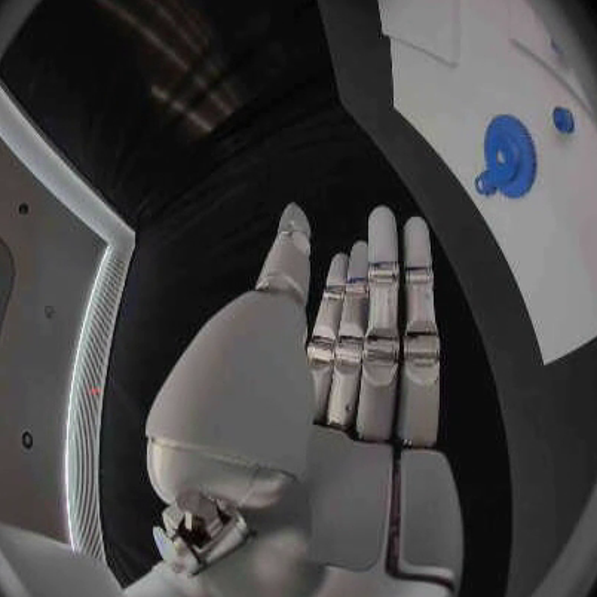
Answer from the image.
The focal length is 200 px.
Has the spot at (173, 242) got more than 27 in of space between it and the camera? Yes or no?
Yes.
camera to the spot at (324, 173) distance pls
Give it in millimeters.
766 mm, roughly.
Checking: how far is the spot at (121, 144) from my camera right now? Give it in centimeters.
The spot at (121, 144) sits about 79.3 cm away.
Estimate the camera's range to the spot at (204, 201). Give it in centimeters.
Around 100.7 cm.
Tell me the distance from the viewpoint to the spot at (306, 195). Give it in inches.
Roughly 29.7 in from the viewpoint.
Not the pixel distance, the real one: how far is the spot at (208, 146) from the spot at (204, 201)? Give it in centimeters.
Looks like 33.1 cm.
